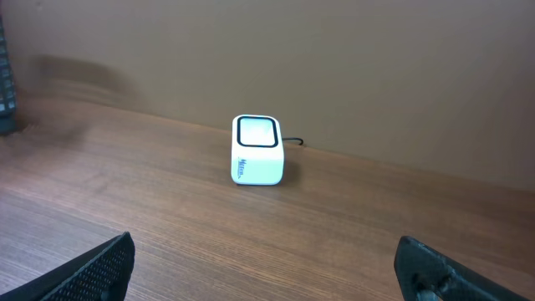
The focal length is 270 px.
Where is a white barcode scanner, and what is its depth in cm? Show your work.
Location: (257, 167)
Endpoints: (231, 149), (282, 151)
Span in the image = sqrt((282 - 231)**2 + (151 - 149)**2) = 51 px
True span ~ 8.7 cm
Distance = focal length * true span / span in the image = 270 * 8.7 / 51 = 46.1 cm
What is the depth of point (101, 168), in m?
0.476
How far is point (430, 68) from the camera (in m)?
0.506
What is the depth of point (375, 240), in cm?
37.4
